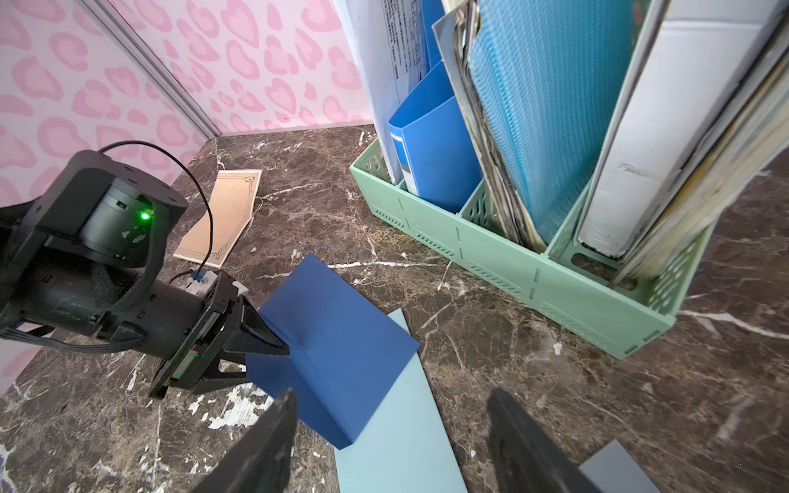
How much do the fingers need to go left or right to get in line with the paper located at (401,456)? Give it in millimeters.
8 millimetres to the right
I need to know whether the mint-green perforated plastic file rack located at (617,317) is less than 480 millimetres from the hand's fingertips.
a: Yes
b: No
a
Work out whether, in its camera frame, the gripper shifts up or down to point straight at the paper located at (401,456).
a: up
b: down
b
if the hand moves 200 millimetres straight ahead, does it still fall short of the paper located at (401,456)
a: No
b: Yes
a
